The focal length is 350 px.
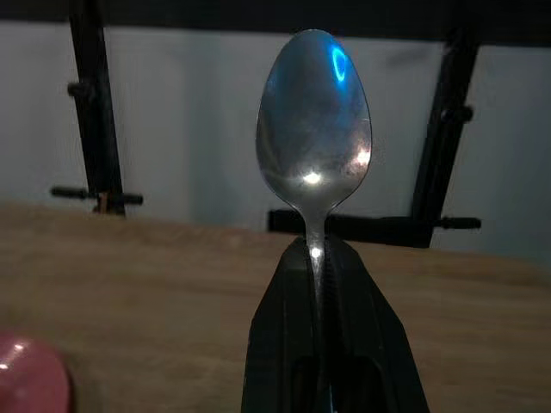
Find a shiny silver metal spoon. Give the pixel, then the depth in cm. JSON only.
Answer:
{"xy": [314, 145], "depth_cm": 11.5}

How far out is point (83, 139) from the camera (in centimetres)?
82.5

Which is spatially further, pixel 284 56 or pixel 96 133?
pixel 96 133

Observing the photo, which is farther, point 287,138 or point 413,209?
point 413,209

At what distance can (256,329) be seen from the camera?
7.0 centimetres

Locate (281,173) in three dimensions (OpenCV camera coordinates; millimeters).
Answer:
(2, -10, 116)

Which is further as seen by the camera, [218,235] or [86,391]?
[218,235]

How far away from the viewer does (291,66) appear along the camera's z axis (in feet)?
0.397

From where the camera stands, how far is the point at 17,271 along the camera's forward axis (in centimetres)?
39.6

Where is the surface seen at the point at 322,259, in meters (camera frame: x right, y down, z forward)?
(0.013, 0.016, 0.096)

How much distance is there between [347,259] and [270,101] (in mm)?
63

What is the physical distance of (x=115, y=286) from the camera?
0.382 m

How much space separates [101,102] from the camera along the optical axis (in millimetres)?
826

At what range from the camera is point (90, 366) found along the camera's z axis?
0.284 metres

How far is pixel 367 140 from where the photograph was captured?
0.117 m

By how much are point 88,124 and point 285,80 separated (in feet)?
2.758

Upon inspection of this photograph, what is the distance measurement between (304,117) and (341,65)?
0.076 feet
